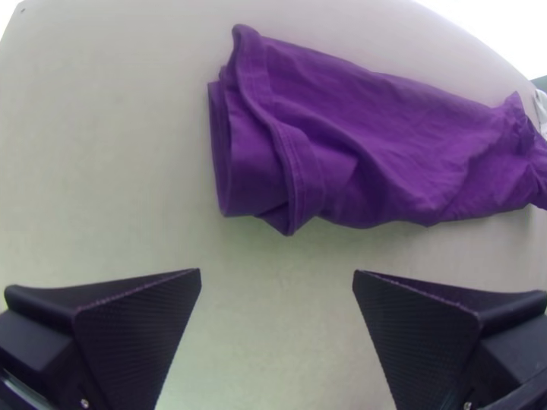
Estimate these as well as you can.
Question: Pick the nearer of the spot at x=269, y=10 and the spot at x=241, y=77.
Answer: the spot at x=241, y=77

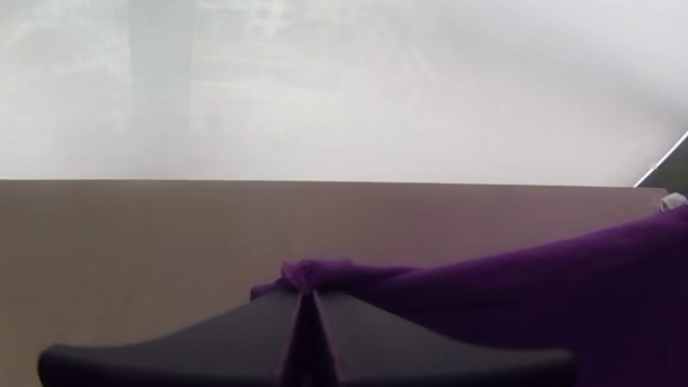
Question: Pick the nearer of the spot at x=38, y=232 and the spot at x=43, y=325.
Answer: the spot at x=43, y=325

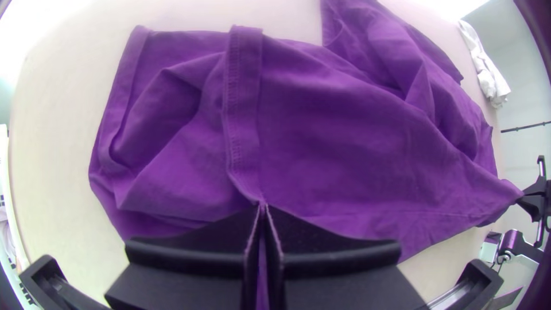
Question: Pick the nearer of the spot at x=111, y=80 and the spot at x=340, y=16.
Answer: the spot at x=111, y=80

